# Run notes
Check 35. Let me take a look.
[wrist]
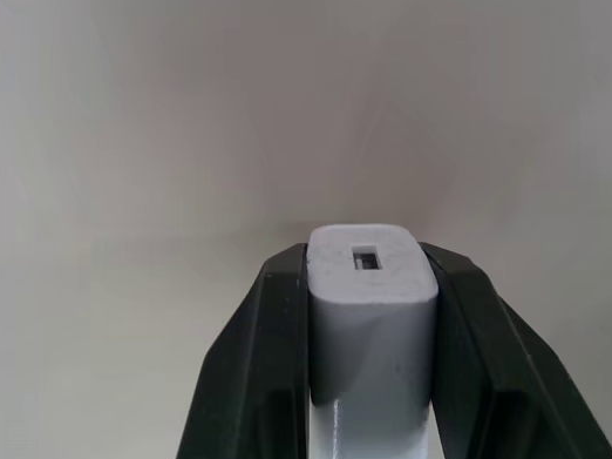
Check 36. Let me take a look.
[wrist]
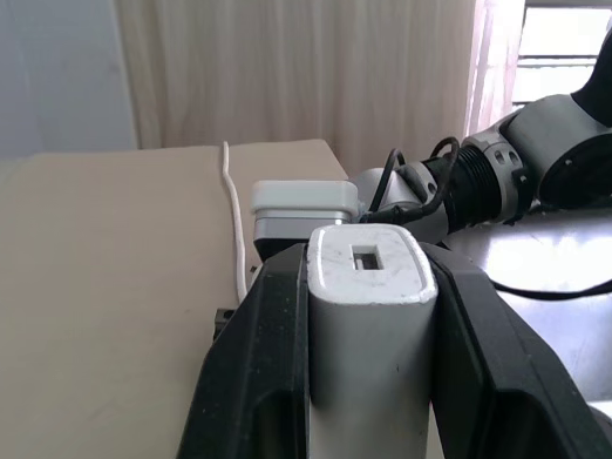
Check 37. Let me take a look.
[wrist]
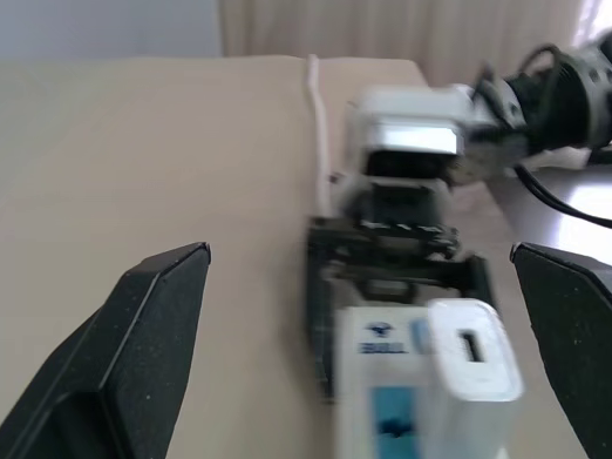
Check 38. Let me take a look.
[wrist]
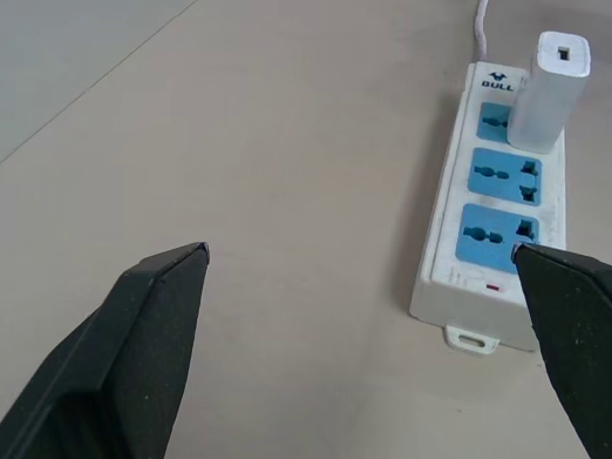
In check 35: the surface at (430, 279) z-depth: 8 cm
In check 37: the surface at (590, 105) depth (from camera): 28 cm
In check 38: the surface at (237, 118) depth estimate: 31 cm
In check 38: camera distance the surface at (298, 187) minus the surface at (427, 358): 6 cm
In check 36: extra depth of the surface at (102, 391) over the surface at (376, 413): 18 cm
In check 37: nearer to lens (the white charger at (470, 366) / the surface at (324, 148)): The white charger at (470, 366)
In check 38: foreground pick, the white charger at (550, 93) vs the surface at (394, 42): The white charger at (550, 93)
